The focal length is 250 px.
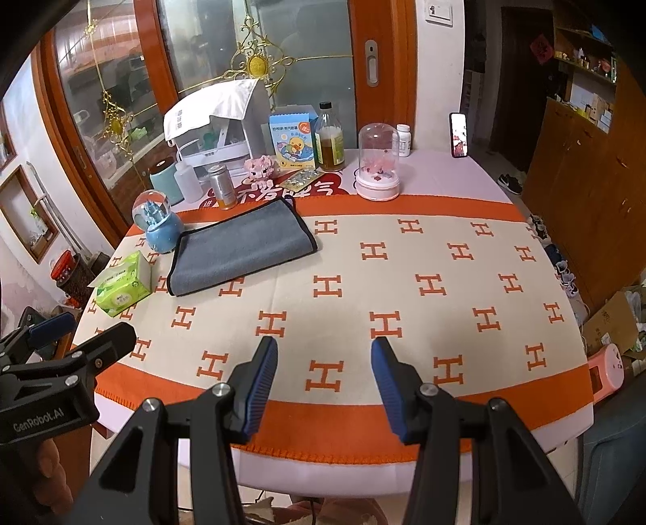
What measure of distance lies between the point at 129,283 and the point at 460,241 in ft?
2.216

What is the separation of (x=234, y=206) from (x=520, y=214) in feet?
2.494

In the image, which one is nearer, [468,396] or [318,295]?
[468,396]

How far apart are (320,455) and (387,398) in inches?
9.08

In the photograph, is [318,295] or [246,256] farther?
[246,256]

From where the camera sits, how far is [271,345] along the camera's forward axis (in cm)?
11.7

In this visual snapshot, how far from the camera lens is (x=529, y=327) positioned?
0.312 m

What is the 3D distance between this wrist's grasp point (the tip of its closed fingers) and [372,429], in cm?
21.4

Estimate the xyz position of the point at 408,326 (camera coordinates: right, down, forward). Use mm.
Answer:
(126, 72, 350)

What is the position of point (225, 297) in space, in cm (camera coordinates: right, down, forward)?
(-17.5, 3.6, 41.2)

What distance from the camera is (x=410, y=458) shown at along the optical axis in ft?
0.764

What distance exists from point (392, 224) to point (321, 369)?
1.058 feet

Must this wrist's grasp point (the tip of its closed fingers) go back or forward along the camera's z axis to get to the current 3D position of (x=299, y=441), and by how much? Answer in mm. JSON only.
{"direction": "forward", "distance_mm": 133}

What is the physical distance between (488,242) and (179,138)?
880 millimetres

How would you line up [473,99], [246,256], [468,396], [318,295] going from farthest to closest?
1. [473,99]
2. [246,256]
3. [318,295]
4. [468,396]

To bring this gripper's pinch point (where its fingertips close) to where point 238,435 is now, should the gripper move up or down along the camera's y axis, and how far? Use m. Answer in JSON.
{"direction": "down", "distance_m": 0.018}

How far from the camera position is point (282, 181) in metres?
0.644

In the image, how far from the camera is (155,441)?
0.172ft

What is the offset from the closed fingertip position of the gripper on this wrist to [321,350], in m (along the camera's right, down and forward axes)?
(-0.005, 0.066, 0.211)

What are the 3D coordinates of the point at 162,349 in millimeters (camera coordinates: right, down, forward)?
(-285, 127, 354)

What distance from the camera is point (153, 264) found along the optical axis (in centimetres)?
49.2

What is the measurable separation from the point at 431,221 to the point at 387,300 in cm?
23.1

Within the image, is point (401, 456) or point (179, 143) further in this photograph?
point (179, 143)

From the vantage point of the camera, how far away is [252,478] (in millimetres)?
230

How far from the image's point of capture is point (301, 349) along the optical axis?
345mm

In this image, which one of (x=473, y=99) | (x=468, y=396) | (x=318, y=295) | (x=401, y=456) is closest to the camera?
(x=401, y=456)

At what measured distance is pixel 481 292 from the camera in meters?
0.367
